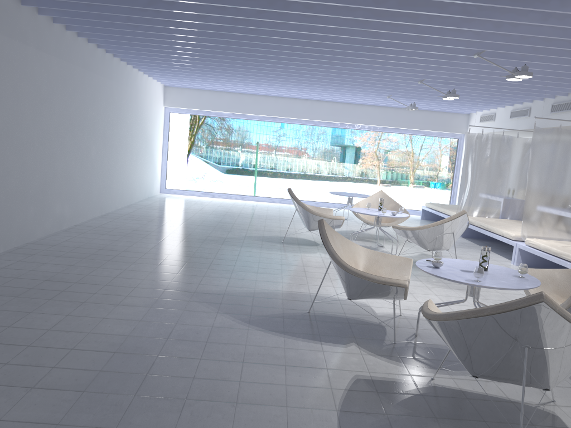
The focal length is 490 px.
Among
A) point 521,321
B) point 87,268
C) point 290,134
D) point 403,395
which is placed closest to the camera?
point 521,321

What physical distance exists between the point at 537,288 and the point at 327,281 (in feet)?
6.15

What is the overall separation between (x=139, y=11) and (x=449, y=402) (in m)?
4.46

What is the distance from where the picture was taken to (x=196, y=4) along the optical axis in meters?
4.61

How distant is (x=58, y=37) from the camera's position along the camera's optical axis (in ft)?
19.0

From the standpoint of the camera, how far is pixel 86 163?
695 centimetres

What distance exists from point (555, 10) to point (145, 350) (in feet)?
12.2

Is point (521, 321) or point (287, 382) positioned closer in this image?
point (521, 321)

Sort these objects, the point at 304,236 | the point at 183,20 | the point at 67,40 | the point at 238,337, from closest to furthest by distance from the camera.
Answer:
the point at 238,337 → the point at 183,20 → the point at 67,40 → the point at 304,236

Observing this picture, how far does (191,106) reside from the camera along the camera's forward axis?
11.3 metres

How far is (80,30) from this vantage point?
235 inches

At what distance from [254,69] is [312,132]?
5.52 m

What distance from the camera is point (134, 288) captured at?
4.16 metres

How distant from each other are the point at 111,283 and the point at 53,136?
2567 mm

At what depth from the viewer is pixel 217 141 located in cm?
1313

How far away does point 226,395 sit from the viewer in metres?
2.52

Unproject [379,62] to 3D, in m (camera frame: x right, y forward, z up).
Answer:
(1.22, 6.41, 1.97)

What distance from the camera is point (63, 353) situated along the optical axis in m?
2.83

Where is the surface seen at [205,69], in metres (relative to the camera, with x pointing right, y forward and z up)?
(-1.31, 8.11, 2.37)

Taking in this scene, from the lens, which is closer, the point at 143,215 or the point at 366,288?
the point at 366,288

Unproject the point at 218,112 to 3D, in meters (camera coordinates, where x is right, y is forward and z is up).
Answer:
(-1.55, 11.43, 2.34)

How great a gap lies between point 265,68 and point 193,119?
570cm
